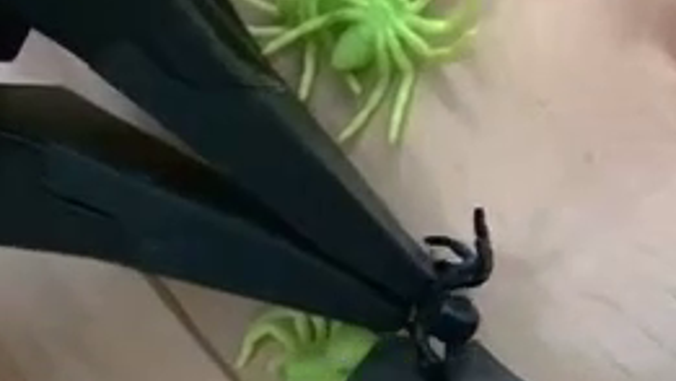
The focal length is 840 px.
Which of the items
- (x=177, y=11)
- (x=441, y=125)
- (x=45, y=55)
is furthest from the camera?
(x=45, y=55)

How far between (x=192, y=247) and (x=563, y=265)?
1.94 inches

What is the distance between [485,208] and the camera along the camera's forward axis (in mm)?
119

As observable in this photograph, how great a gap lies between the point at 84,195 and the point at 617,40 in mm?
73

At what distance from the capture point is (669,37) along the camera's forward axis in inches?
4.33

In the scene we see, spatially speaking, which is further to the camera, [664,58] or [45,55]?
[45,55]

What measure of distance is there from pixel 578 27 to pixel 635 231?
3.0cm

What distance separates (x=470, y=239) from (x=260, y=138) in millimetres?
34

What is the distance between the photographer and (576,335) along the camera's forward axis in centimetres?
10.9

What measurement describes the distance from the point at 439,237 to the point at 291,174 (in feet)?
0.085

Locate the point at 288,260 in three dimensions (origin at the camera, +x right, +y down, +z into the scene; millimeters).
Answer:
(-6, 9, 111)

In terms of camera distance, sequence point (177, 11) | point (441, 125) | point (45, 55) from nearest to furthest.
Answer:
point (177, 11)
point (441, 125)
point (45, 55)

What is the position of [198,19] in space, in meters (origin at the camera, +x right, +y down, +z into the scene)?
(-0.017, -0.021, 0.105)

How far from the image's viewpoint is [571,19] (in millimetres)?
118

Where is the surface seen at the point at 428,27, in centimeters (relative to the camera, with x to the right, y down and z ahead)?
(1.4, -2.4, 12.5)

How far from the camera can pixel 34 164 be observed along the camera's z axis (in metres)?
0.107

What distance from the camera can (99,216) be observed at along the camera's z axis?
0.358 feet

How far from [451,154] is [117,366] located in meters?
0.072

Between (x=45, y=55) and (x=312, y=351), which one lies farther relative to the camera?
(x=45, y=55)

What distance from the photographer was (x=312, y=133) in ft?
0.369

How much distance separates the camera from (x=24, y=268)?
0.550ft

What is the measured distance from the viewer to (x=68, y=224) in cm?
10.9
